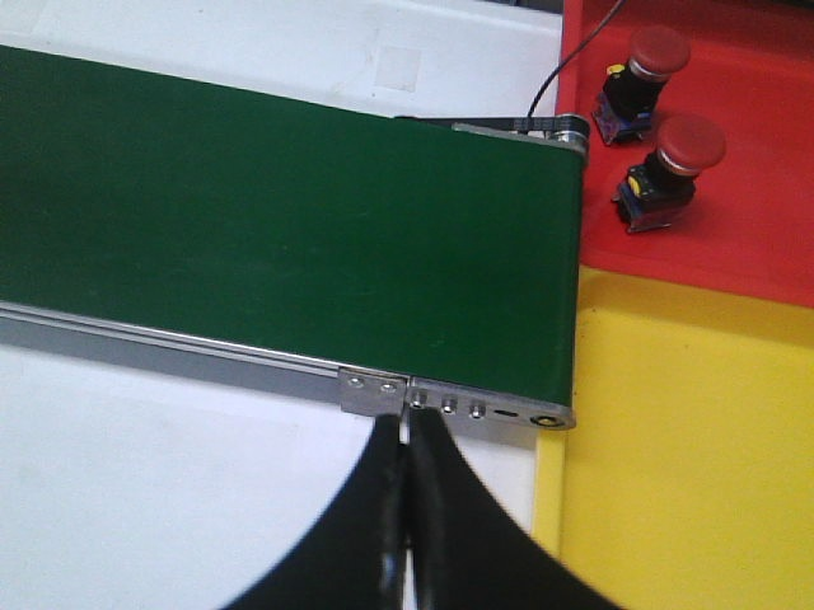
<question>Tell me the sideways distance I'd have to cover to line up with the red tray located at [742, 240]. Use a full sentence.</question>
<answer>The side offset from the fingertips to the red tray located at [742, 240] works out to 22.0 cm right.</answer>
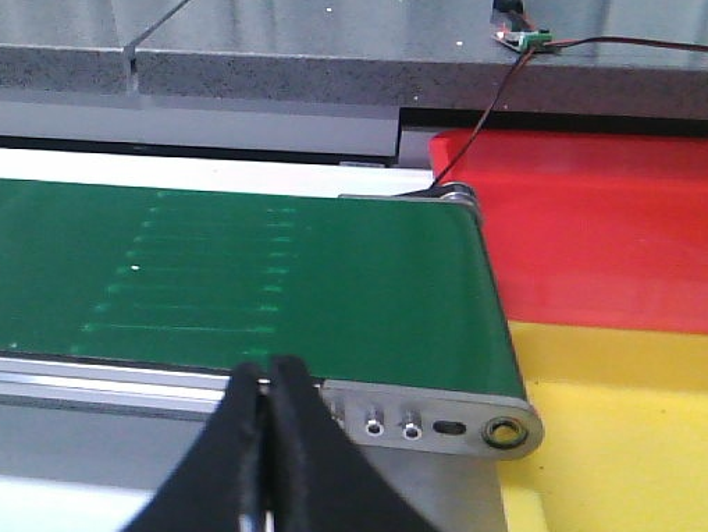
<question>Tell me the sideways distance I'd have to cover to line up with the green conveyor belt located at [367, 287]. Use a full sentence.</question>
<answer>The side offset from the fingertips to the green conveyor belt located at [367, 287] works out to 4.4 cm right.</answer>
